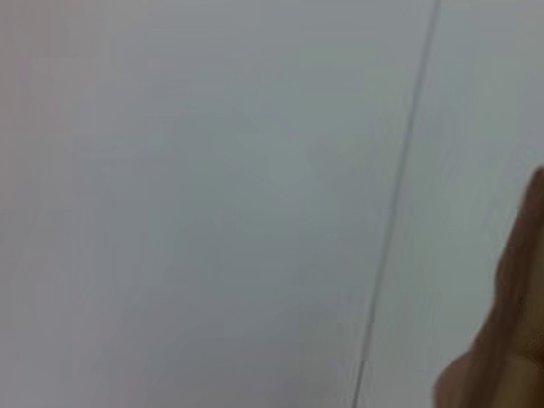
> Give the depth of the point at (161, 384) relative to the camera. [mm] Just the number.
465
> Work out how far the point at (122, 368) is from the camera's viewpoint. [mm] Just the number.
445
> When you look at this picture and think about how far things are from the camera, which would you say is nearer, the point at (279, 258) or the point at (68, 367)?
point at (68, 367)
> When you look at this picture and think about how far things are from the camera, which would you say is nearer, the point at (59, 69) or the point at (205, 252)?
point at (59, 69)
